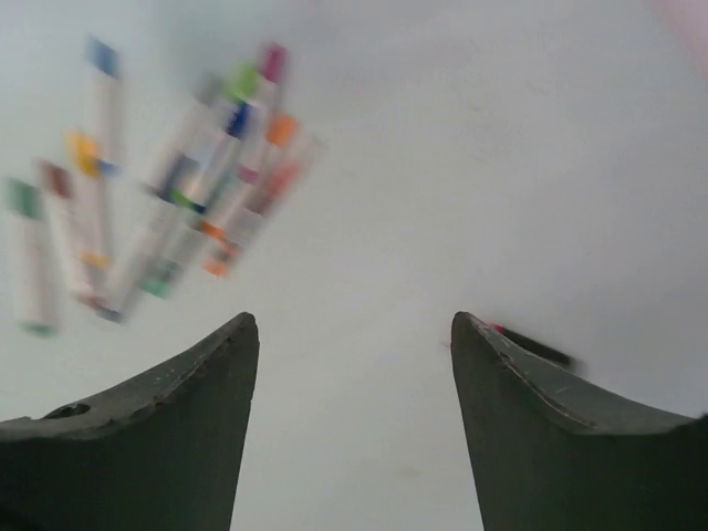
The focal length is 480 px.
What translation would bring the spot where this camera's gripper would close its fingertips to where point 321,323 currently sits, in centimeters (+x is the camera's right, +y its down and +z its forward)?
(-2.5, 2.7, 21.8)

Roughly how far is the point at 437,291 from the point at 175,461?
318mm

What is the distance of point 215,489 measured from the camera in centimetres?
10.3

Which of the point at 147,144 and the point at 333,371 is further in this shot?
the point at 147,144

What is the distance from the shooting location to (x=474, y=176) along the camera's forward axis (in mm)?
417

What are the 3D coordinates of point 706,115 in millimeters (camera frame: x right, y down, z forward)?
(345, -147, 461)

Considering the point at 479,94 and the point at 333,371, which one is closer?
the point at 333,371

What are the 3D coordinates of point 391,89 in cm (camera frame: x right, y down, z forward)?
(3.4, -16.1, 43.5)

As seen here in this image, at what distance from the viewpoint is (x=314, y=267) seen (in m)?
0.38

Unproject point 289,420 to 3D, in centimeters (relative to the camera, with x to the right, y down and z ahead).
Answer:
(-4.7, 11.3, 34.5)

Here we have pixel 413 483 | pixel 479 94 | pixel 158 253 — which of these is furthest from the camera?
pixel 479 94

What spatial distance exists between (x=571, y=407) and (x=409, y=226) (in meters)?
0.33

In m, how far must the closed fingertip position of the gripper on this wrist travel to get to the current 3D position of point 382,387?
0.22

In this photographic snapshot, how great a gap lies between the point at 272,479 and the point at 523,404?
293 millimetres

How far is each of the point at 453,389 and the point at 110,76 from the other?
39.2 cm

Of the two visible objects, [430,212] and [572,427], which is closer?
[572,427]

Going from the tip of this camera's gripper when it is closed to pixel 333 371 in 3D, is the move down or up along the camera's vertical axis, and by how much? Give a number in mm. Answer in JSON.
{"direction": "down", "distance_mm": 61}

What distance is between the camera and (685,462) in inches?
1.82

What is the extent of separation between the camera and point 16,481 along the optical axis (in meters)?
0.05

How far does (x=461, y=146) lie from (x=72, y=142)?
33.2 centimetres

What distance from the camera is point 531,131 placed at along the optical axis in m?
0.44

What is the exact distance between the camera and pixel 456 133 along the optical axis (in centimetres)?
42.8

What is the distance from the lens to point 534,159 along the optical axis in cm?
42.7

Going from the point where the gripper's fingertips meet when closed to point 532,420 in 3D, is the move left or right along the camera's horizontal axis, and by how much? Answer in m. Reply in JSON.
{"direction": "right", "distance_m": 0.030}

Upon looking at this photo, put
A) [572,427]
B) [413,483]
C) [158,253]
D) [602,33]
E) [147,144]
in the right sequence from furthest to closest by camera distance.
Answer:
[602,33] → [147,144] → [158,253] → [413,483] → [572,427]

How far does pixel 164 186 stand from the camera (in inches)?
15.03

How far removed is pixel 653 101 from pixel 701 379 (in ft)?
0.87
